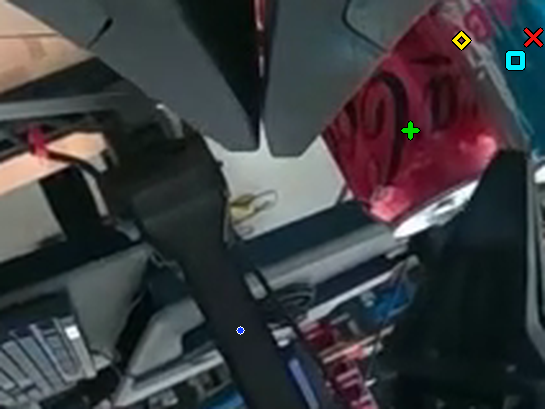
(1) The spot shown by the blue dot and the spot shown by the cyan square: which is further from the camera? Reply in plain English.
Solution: In terms of distance to the camera, between the spot shown by the blue dot and the spot shown by the cyan square the larger belongs to the spot shown by the blue dot.
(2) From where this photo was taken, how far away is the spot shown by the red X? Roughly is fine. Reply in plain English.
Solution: The range from the camera to the spot shown by the red X is 28 cm.
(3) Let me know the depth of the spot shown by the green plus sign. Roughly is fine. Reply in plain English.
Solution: The distance between the lens and the spot shown by the green plus sign is 32 cm.
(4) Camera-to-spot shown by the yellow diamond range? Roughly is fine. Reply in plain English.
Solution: The image puts the spot shown by the yellow diamond at a depth of 30 cm.
